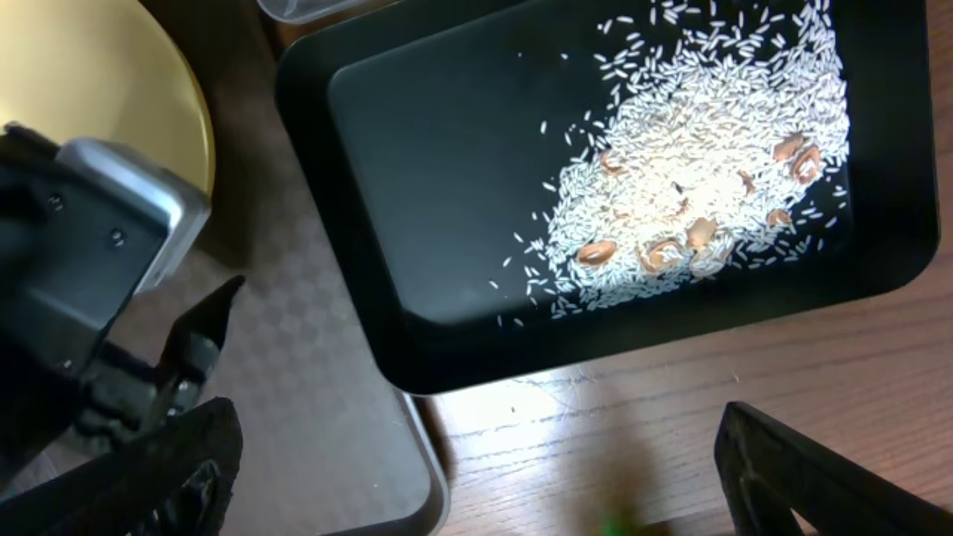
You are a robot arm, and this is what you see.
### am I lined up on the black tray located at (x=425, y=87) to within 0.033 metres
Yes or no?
no

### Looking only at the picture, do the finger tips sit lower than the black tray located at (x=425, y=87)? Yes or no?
Yes.

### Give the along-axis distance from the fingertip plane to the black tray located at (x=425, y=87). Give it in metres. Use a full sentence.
Along the gripper's pointing direction, the black tray located at (x=425, y=87) lies ahead of the fingertips by 0.197 metres.

